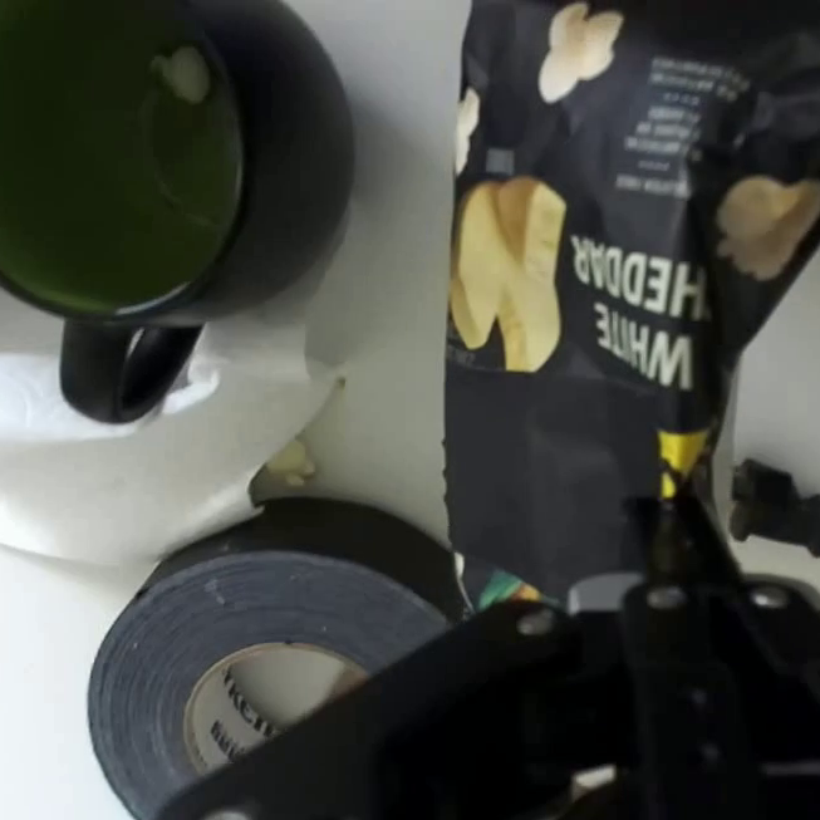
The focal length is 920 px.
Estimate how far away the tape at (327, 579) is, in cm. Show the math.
Actual size ~ 14.0 cm
Edge pixels: (92, 733), (409, 526)
Size in pixels = sqrt((409 - 92)**2 + (733 - 526)**2) = 379 px
Distance from the camera = focal length * actual size / size in pixels = 920 * 14.0 / 379 = 34.0 cm
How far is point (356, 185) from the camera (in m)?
0.326
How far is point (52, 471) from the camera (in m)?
0.339
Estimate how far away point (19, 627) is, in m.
0.405
